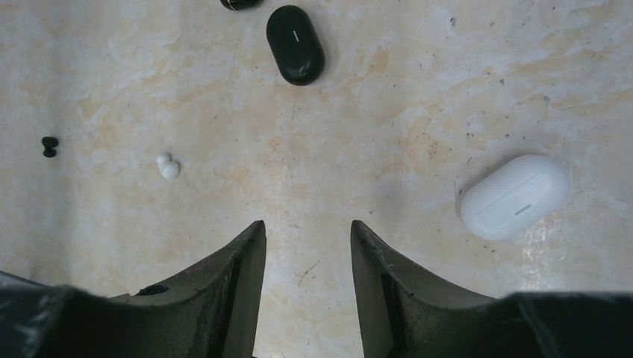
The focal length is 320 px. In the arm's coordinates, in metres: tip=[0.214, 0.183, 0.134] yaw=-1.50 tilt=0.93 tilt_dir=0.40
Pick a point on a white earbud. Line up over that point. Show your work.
White earbud: pixel (168, 167)
Spot straight below the gripper: (370, 205)
Gap right in the picture ≈ -0.204 m
Gap up in the picture ≈ 0.032 m
Picture right, in the arm's axes = (cos(yaw), sin(yaw)) = (cos(-1.50), sin(-1.50)) = (0.071, -0.997)
Picture up, in the arm's axes = (-sin(yaw), cos(yaw)) = (0.997, 0.071)
Move = gap right × picture right + gap up × picture up = -0.204 × (0.071, -0.997) + 0.032 × (0.997, 0.071) = (0.017, 0.206) m
Goal = tip + move = (0.214, 0.183) + (0.017, 0.206) = (0.231, 0.389) m
Length of the move = √(0.017² + 0.206²) = 0.207 m
Lined up to begin with (within 0.02 m)? 0.207 ≥ 0.02, so no
